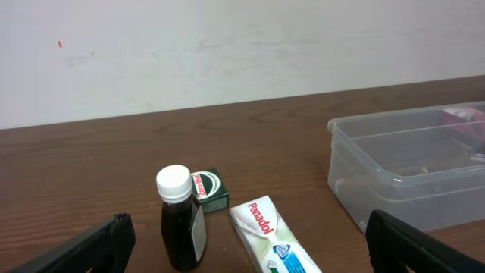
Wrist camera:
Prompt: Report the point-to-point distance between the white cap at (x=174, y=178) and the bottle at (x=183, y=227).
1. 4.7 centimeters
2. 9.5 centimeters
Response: 1

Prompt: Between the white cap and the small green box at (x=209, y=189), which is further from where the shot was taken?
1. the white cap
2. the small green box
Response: 2

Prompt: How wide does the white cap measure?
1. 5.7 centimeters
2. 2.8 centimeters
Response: 2

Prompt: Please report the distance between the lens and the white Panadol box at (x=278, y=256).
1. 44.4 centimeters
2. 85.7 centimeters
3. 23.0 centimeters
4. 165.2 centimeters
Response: 3

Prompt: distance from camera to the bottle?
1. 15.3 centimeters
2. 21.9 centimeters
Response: 2

